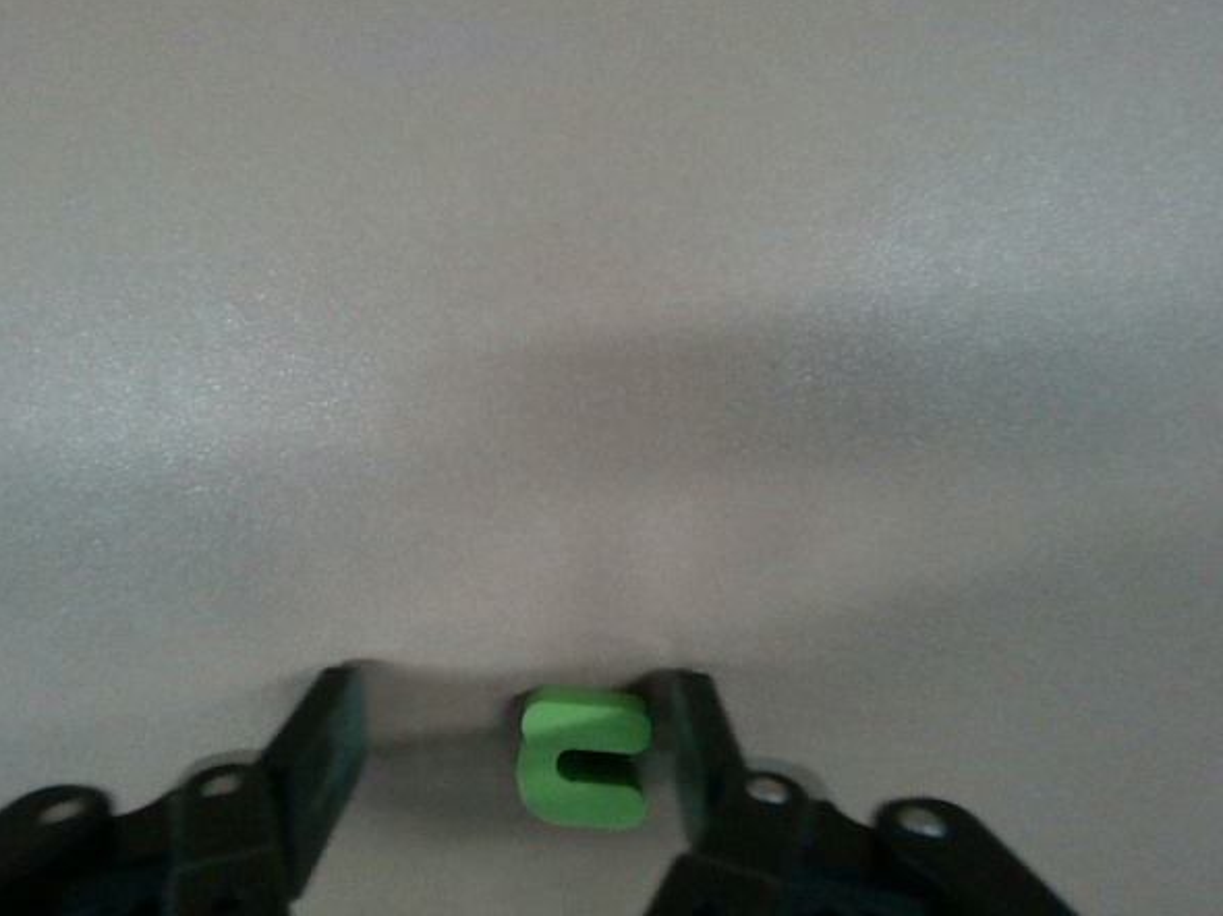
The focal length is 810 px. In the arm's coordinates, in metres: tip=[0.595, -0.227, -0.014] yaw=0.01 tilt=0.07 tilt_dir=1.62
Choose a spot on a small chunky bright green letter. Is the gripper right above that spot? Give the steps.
Small chunky bright green letter: pixel (583, 759)
Where the gripper would land: (515, 731)
Offset right in the image ≈ 0.014 m
Offset up in the image ≈ -0.001 m
Image right, in the arm's axes = (cos(yaw), sin(yaw)) = (cos(0.01), sin(0.01)) = (1.000, 0.010)
Image up, in the arm's axes = (-sin(yaw), cos(yaw)) = (-0.010, 1.000)
Move = offset right * image right + offset up * image up = 0.014 * (1.000, 0.010) + (-0.001) * (-0.010, 1.000) = (0.014, -0.001) m
New position = tip + move = (0.595, -0.227) + (0.014, -0.001) = (0.609, -0.228) m
Distance to move = sqrt(0.014^2 + (-0.001)^2) = 0.014 m
Lined up (within 0.02 m)? 0.014 < 0.02, so yes
